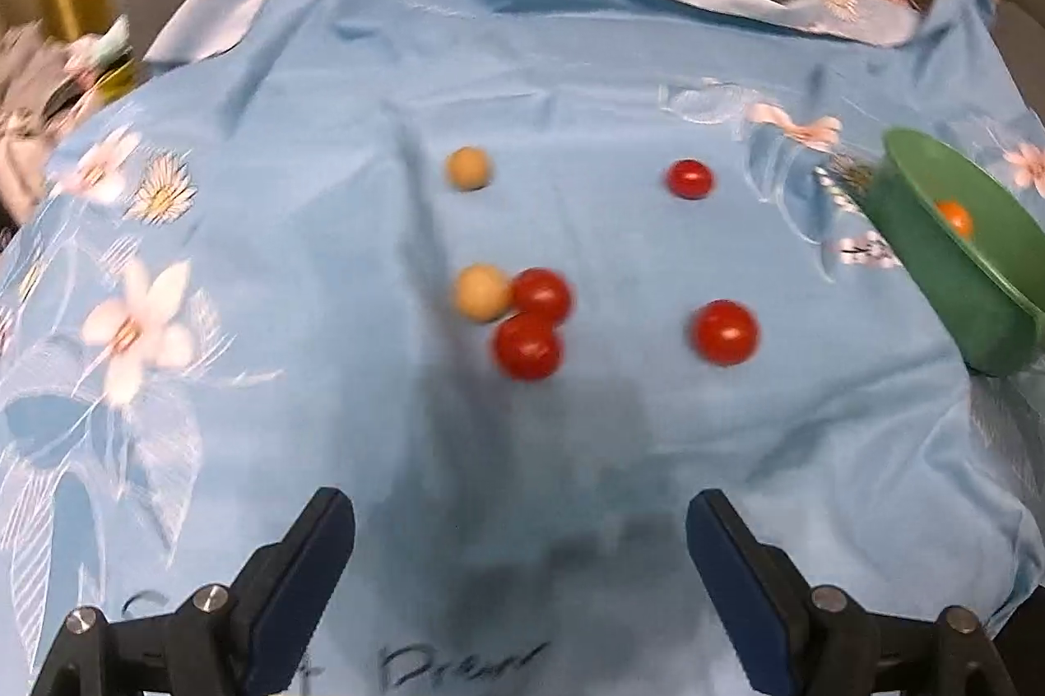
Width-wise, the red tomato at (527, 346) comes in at 3 centimetres.
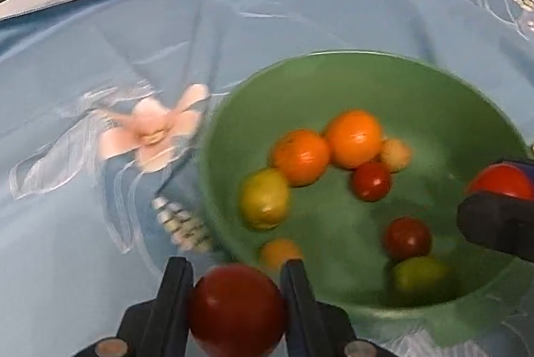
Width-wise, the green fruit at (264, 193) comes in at 3 centimetres.
